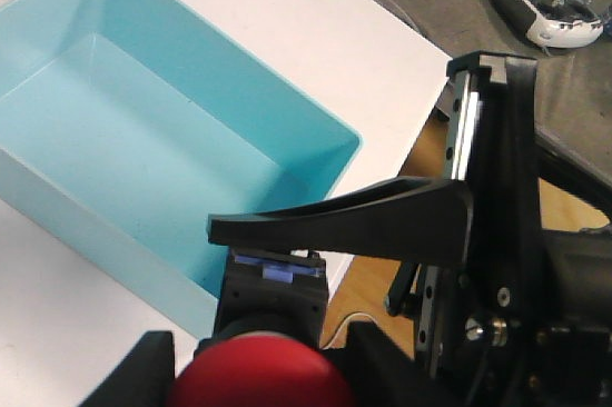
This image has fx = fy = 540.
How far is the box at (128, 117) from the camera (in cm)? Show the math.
True size ≈ 24.7 cm
Endpoints: (46, 228), (201, 20)
Size in pixels = √((201 − 46)² + (228 − 20)²) = 259 px
Distance = focal length × true size / size in pixels = 540 × 24.7 / 259 = 51.5 cm
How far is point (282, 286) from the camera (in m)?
0.149
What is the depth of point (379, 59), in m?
0.769
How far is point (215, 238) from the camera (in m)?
0.165
